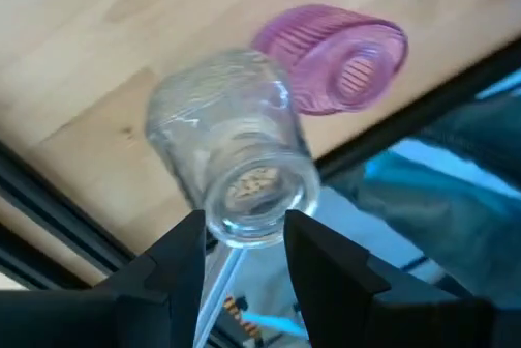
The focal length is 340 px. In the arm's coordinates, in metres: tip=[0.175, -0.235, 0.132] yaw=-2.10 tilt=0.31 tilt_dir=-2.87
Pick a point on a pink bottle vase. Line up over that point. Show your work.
Pink bottle vase: pixel (339, 48)
Where the gripper would land: (180, 82)
Error right in the picture: about 0.070 m
Error up in the picture: about 0.036 m
Picture right, in the arm's axes = (cos(yaw), sin(yaw)) = (cos(-2.10), sin(-2.10)) = (-0.505, -0.863)
Picture up, in the arm's axes = (-sin(yaw), cos(yaw)) = (0.863, -0.505)
Move = error right * picture right + error up * picture up = 0.070 * (-0.505, -0.863) + 0.036 * (0.863, -0.505) = (-0.004, -0.079) m
Target = tip + move = (0.175, -0.235) + (-0.004, -0.079) = (0.171, -0.314) m
Length of the move = sqrt((-0.004)^2 + (-0.079)^2) = 0.079 m
Lined up to begin with (within 0.02 m)? 0.079 >= 0.02, so no
